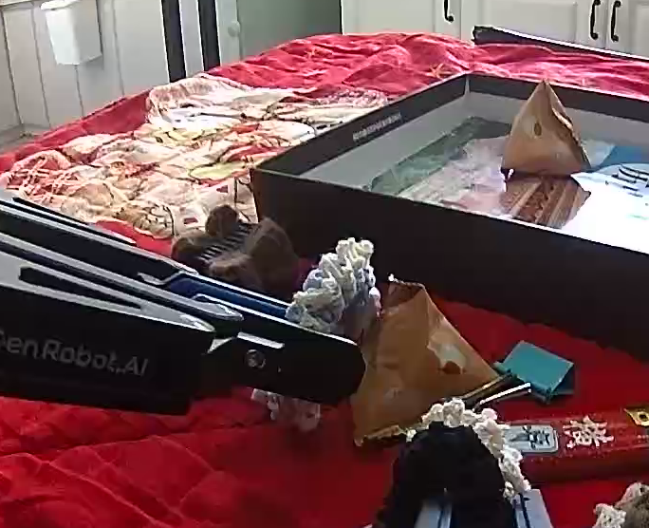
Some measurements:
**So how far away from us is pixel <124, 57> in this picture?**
Pixel <124, 57> sits about 277 centimeters away.

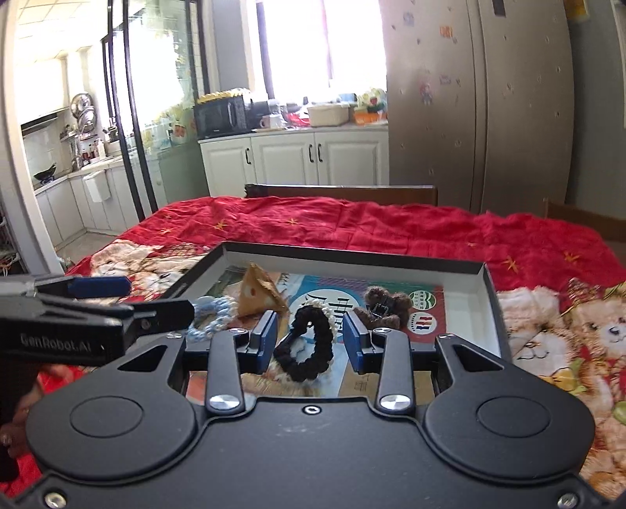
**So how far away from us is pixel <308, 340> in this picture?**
Pixel <308, 340> sits about 25 centimeters away.

